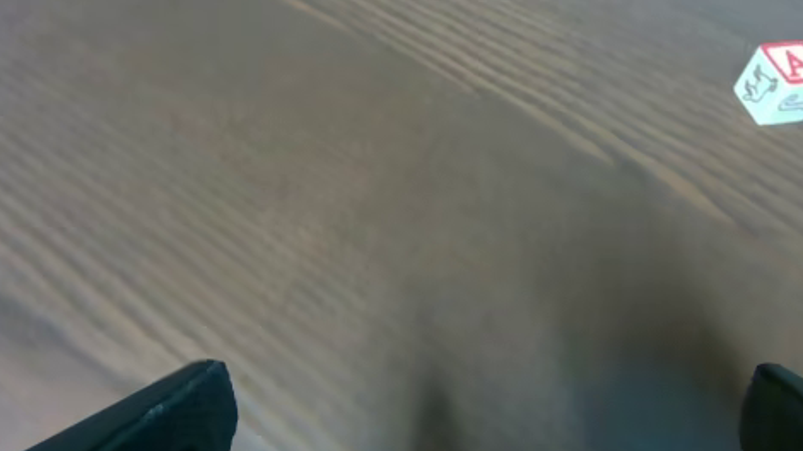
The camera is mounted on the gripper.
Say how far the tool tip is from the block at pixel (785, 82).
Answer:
24.8 cm.
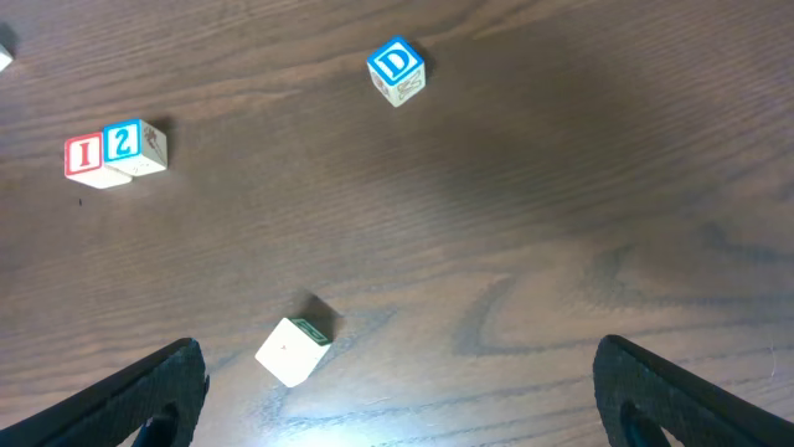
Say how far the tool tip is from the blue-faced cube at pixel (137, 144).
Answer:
27.9 cm.
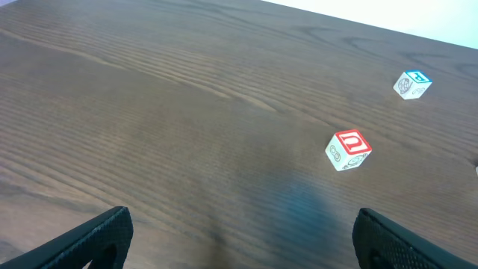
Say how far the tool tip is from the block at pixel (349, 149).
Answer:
19.1 cm.
